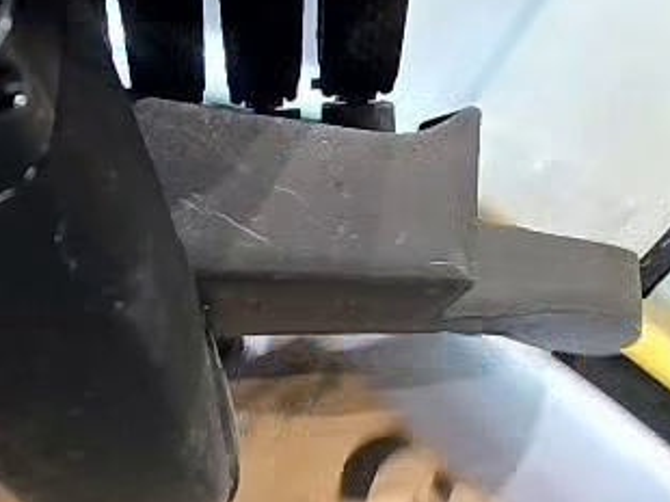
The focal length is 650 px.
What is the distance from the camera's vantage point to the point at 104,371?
7.0 centimetres

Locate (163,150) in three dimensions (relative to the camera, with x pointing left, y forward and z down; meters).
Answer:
(0.022, 0.082, -0.013)

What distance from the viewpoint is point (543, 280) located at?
13.6 cm

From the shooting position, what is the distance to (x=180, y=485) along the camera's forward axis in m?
0.09

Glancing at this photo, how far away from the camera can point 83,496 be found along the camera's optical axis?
0.271 feet

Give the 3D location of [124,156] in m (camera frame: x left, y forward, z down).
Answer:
(0.021, 0.062, -0.010)

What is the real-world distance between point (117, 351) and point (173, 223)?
0.61 inches

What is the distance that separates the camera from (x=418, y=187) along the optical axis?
103 mm

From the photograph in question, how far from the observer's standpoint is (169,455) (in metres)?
0.08

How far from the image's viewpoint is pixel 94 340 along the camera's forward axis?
67 millimetres

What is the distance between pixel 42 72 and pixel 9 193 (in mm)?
11

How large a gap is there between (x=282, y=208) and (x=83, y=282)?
1.35 inches

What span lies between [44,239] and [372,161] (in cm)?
5.6

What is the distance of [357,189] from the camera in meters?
0.10

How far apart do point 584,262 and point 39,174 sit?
0.12 meters

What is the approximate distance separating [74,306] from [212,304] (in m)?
0.03

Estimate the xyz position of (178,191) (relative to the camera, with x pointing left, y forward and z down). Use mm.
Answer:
(20, 82, -8)

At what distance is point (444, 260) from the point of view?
0.10m
